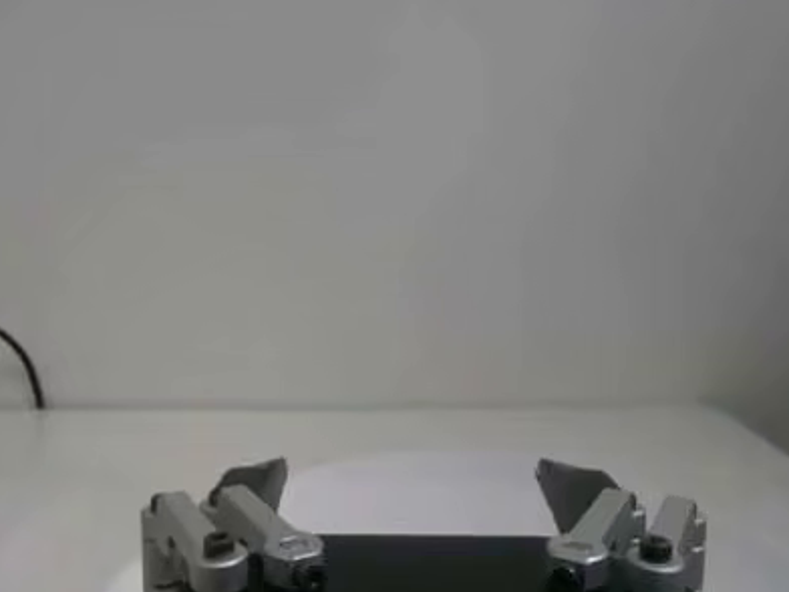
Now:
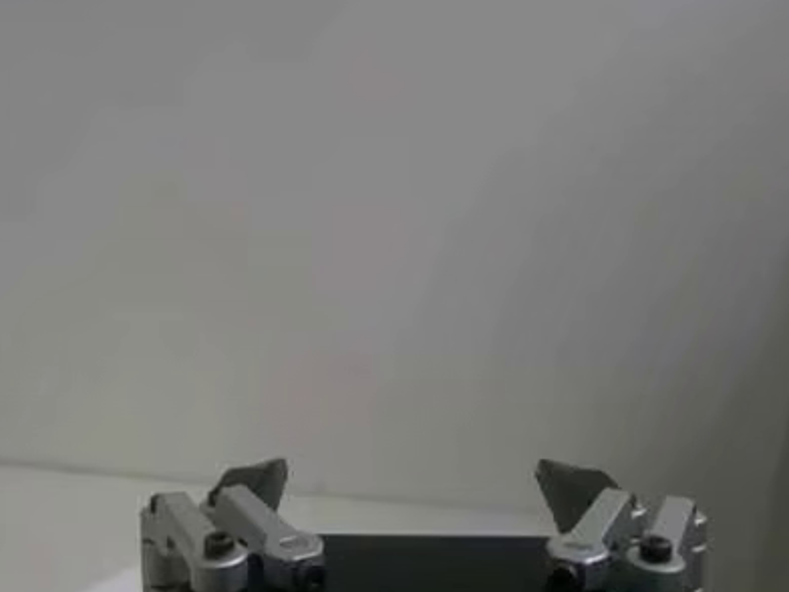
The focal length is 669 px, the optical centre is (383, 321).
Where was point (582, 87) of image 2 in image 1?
out of view
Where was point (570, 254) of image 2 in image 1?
[666, 124]
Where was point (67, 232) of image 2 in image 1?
[134, 175]
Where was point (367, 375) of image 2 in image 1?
[453, 284]
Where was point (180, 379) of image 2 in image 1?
[264, 309]
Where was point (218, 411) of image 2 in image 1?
[306, 337]
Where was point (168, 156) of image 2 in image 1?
[219, 80]
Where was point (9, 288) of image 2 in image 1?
[89, 239]
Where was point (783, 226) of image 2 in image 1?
out of view
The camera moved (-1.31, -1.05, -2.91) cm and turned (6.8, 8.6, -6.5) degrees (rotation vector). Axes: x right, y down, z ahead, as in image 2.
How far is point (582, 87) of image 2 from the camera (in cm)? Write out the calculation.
In image 1: out of view, so can't triangulate
Estimated depth ≈ 63.0 cm
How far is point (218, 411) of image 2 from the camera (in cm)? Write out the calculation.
In image 1: (306, 337)
Lens distortion: small
Without the rotation = (306, 337) rotated by (-6.8, -8.6, 6.5) degrees = (195, 404)
Parallax in x = 195 - 218 = -23 px
Pixels from centre = 195 - 383 = -188 px
Depth = (focal length × move right - pixels from centre × move ahead) / parallax = (669 × (-1.31) - (-188) × (-2.91)) / (-23) = (-876.39 - 547.08) / (-23) = -1423.47 / (-23) = 61.9 cm
